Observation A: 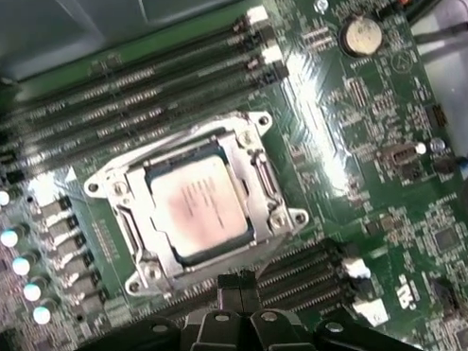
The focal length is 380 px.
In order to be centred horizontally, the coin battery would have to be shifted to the left.
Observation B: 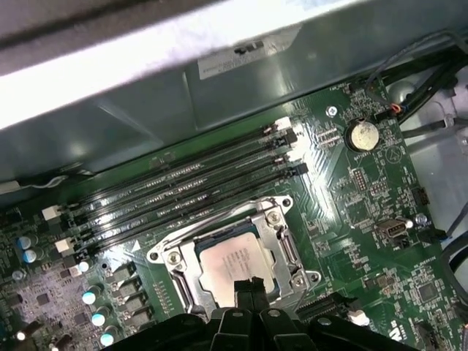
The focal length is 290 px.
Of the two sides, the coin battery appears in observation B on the right.
